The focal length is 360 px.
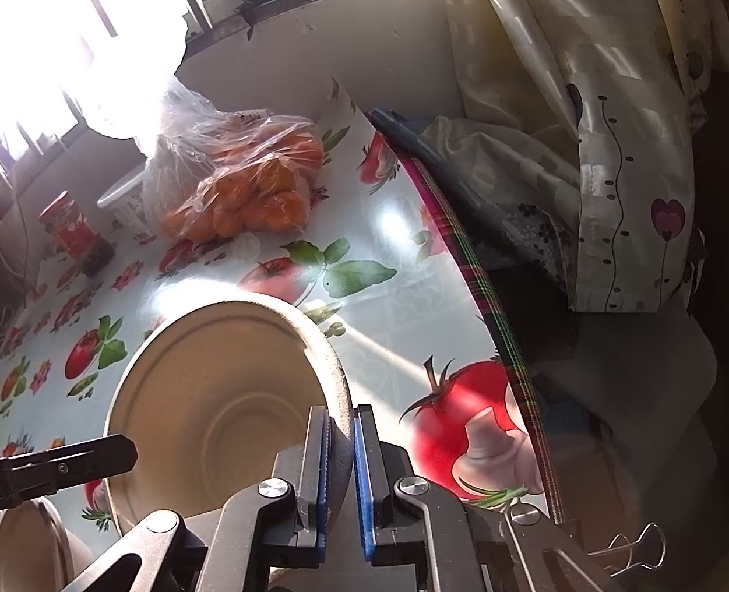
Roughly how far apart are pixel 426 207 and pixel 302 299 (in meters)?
0.11

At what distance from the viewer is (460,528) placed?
62 millimetres

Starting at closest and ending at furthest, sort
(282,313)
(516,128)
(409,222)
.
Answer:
1. (282,313)
2. (409,222)
3. (516,128)

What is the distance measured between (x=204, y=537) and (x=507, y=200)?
0.46 m

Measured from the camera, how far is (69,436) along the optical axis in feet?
0.73

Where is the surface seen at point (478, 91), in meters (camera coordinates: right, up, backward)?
(0.174, 0.306, -0.454)

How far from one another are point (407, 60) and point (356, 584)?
59.2 centimetres

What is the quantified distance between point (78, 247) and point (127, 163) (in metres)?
0.19

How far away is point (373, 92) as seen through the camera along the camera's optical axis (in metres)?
0.49

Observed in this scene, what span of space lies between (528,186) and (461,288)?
278 millimetres

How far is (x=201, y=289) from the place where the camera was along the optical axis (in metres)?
0.30

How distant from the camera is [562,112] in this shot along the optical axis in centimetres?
31.0

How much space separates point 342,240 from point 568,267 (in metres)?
0.27

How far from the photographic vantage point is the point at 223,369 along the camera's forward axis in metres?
0.17

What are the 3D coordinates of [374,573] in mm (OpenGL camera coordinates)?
(7, -115, -117)

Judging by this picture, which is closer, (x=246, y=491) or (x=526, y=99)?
(x=246, y=491)

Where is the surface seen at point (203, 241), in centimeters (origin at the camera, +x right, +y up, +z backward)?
(-17.2, 6.1, -35.6)

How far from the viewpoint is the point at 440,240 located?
0.22 metres

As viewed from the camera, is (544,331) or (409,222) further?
(544,331)

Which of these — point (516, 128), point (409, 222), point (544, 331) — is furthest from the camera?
point (516, 128)

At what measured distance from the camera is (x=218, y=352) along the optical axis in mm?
166

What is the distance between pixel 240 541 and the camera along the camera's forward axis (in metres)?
0.05

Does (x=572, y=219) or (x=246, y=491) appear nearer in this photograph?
(x=246, y=491)
